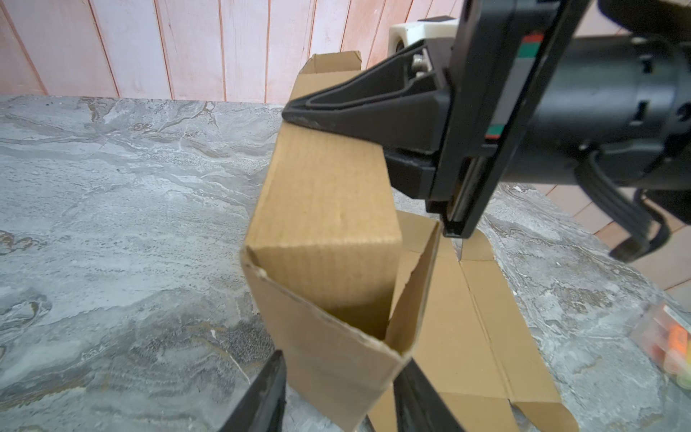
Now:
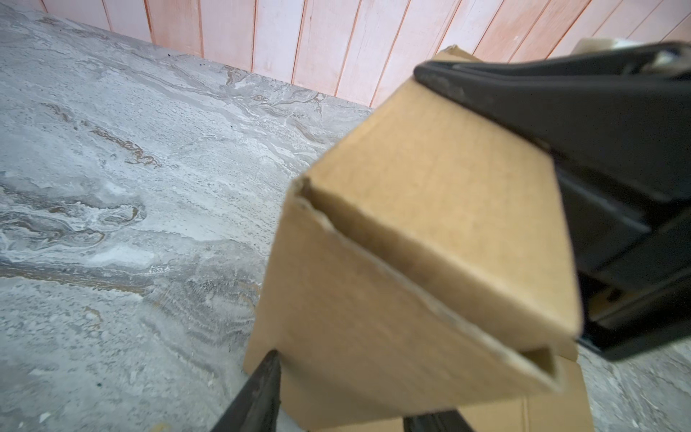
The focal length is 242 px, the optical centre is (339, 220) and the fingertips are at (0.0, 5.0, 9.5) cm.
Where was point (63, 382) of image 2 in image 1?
out of view
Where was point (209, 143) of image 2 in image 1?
[98, 197]
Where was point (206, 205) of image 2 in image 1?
[121, 266]
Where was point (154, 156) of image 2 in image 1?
[31, 235]
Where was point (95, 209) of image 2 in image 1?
out of view
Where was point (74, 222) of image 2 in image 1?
out of view
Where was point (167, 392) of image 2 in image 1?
out of view
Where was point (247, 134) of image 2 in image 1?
[141, 173]
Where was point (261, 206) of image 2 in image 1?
[184, 244]
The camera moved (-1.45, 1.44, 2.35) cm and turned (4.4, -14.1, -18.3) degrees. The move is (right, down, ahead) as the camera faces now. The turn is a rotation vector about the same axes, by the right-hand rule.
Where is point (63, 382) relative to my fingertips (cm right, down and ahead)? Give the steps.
Match in image 1: out of view, so can't triangulate
Estimated depth ≈ 12.4 cm
Right of the camera ≈ -14.2 cm
Down from the camera ≈ 7.8 cm
Offset = (right, down, depth) - fingertips = (-14.2, 7.8, 12.4) - (0.0, 5.0, 9.5) = (-14.2, 2.8, 2.9) cm
Between the fingers? no
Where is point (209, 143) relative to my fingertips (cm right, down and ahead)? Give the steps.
Match in image 1: (98, 197)
Lens distortion: small, but non-square pixels can throw off triangulation
Estimated depth ≈ 26.0 cm
Right of the camera ≈ -13.9 cm
Down from the camera ≈ -7.8 cm
Offset = (right, down, depth) - fingertips = (-13.9, -7.8, 26.0) - (0.0, 5.0, 9.5) = (-13.9, -12.8, 16.5) cm
Between the fingers? no
